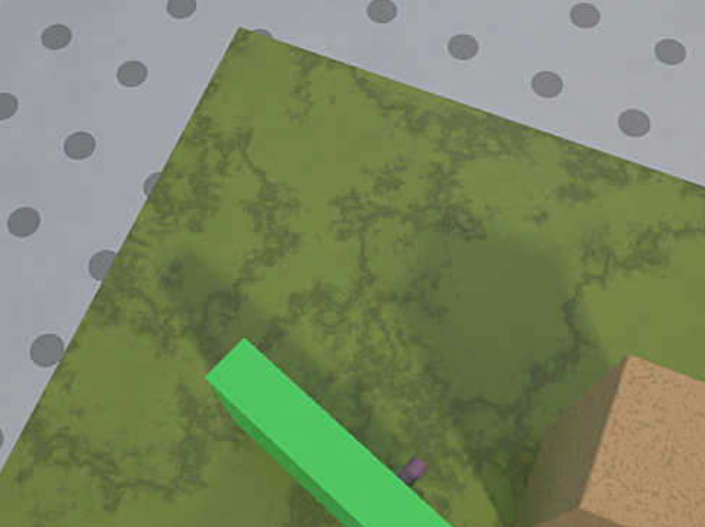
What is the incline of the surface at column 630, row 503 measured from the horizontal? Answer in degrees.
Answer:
0
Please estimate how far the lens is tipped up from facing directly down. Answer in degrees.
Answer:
22
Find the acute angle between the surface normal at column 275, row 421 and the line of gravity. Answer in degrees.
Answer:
0
